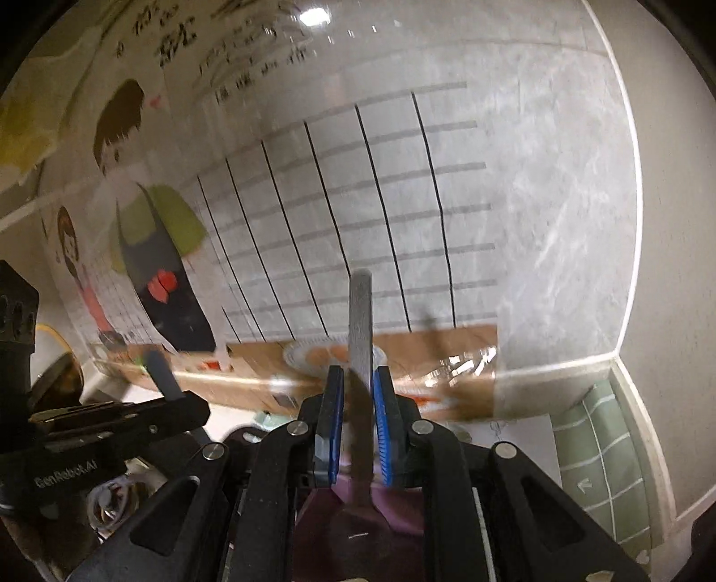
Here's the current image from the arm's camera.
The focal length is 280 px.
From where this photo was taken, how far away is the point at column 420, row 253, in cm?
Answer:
approximately 20.6 cm
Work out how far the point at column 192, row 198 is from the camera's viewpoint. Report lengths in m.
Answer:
approximately 0.228 m
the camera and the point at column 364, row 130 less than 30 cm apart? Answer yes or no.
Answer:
yes
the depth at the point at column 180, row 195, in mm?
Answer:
approximately 230 mm
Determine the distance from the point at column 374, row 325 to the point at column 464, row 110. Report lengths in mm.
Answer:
approximately 195 mm
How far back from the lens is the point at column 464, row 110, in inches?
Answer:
approximately 5.6 in
